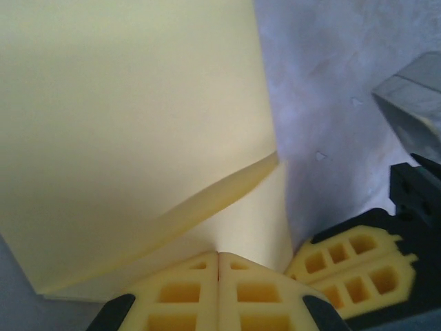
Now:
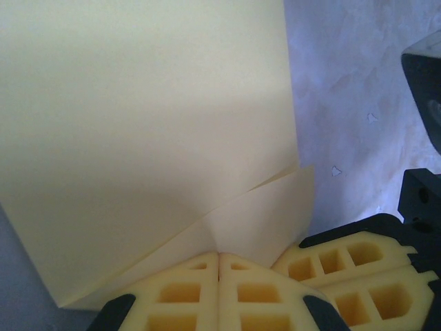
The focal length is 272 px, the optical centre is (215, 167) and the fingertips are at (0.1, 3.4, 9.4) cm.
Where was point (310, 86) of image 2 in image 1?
[286, 74]
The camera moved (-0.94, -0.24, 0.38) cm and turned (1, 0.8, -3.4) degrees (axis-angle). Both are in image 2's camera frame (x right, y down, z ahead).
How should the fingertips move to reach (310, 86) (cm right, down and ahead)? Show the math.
Same point in image 1: (286, 74)
Lens distortion: small
With the camera's turn undone = (286, 74) rotated by (-1, -0.8, 3.4) degrees = (287, 84)
Disparity in x = 287 - 310 = -23 px
Pixels from centre = 287 - 215 = 72 px
Depth = (focal length * move right - pixels from centre * move ahead) / disparity = (272 * (-0.94) - 72 * 0.38) / (-23) = (-255.68 - 27.36) / (-23) = -283.04 / (-23) = 12.3 cm
Right of the camera = (x - centre x) * depth / focal length = (310 - 215) * 12.3 / 272 = 4.3 cm
Down from the camera = (y - centre y) * depth / focal length = (86 - 167) * 12.3 / 272 = -3.7 cm
From the fingertips = (right, down, depth) - fingertips = (4.3, -3.7, 12.3) - (0.1, 3.4, 9.4) = (4.2, -7.1, 2.9) cm
Would closing now pinch that exact spot? no
